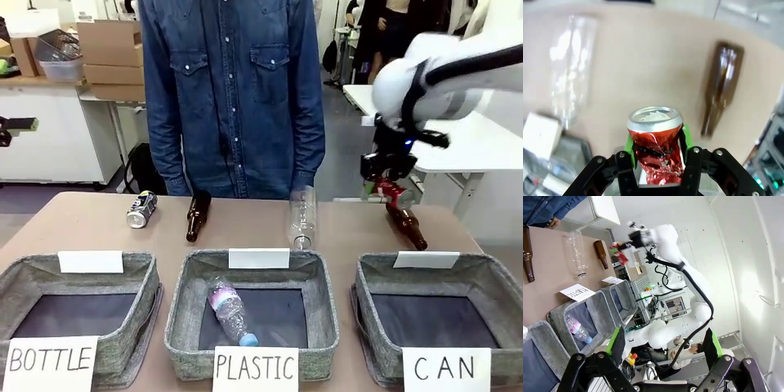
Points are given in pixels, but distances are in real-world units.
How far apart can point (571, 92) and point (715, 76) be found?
1.093 ft

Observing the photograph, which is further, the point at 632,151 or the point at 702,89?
the point at 702,89

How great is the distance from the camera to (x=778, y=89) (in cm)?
22.7

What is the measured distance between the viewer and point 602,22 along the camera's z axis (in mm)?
259

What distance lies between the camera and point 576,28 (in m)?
0.27

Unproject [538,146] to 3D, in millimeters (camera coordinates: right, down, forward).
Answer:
(-330, 129, 333)

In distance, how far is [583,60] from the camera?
11.78 inches

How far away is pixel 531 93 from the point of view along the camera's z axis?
0.39 m

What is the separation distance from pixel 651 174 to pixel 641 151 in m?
0.03

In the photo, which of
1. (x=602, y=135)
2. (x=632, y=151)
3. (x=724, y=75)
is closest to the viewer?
(x=632, y=151)

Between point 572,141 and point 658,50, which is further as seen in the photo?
point 572,141

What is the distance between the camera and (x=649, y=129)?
0.12 m

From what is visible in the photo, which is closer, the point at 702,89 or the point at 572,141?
the point at 702,89

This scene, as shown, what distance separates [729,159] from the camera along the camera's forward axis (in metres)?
0.09

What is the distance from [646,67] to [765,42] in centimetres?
24.3

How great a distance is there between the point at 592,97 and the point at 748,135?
369 mm

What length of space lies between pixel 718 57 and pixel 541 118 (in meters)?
0.51

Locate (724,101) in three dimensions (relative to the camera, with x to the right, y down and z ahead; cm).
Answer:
(14.2, -0.2, 26.1)

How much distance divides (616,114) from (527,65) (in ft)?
1.19

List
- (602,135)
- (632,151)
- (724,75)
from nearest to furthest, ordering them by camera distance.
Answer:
(632,151), (724,75), (602,135)

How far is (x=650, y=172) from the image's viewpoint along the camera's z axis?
5.07 inches

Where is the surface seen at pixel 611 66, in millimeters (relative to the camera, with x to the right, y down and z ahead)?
(-81, -74, 292)

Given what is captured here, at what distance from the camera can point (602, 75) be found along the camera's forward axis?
30.3cm
